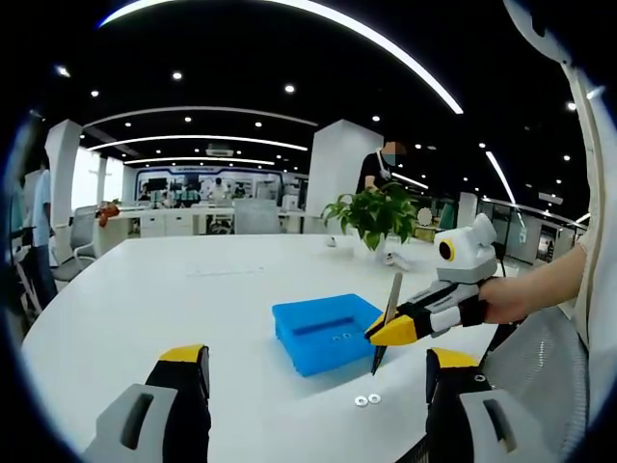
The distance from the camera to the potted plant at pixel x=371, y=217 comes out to 2.4 ft.
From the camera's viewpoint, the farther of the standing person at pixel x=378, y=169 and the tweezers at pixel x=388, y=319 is the standing person.
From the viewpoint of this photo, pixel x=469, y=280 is 0.6 ft away.
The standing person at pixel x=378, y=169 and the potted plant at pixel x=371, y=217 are 3.1 ft apart.
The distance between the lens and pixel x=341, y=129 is 9.0 ft.
